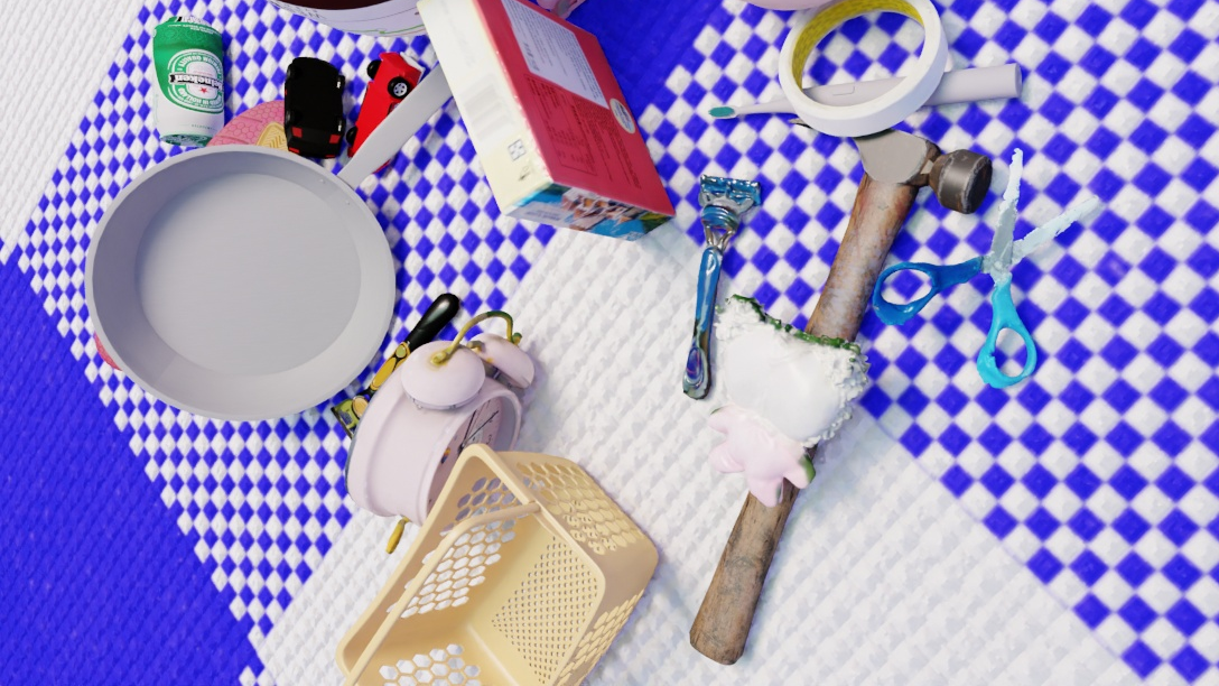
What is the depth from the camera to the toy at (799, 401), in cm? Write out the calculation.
Opposite edges: (765, 312), (765, 506)
Real span parallel to the image plane ≈ 10.8 cm
Apparent span = 506 - 312 = 194 px
Focal length ≈ 1030 px
Depth = focal length · real span / apparent span = 1030 · 10.8 / 194 = 57.3 cm
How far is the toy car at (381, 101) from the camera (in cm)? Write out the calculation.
Opposite edges: (421, 69), (346, 152)
Real span parallel to the image plane ≈ 8.4 cm
Apparent span = √((421 - 346)² + (152 - 69)²) = 112 px
Depth = focal length · real span / apparent span = 1030 · 8.4 / 112 = 77.2 cm
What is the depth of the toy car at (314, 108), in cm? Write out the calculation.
Opposite edges: (315, 57), (314, 159)
Real span parallel to the image plane ≈ 7.8 cm
Apparent span = √((315 - 314)² + (159 - 57)²) = 102 px
Depth = focal length · real span / apparent span = 1030 · 7.8 / 102 = 78.8 cm
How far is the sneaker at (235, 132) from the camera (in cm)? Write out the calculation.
Opposite edges: (283, 99), (95, 346)
Real span parallel to the image plane ≈ 24.7 cm
Apparent span = √((283 - 95)² + (346 - 99)²) = 310 px
Depth = focal length · real span / apparent span = 1030 · 24.7 / 310 = 82.1 cm
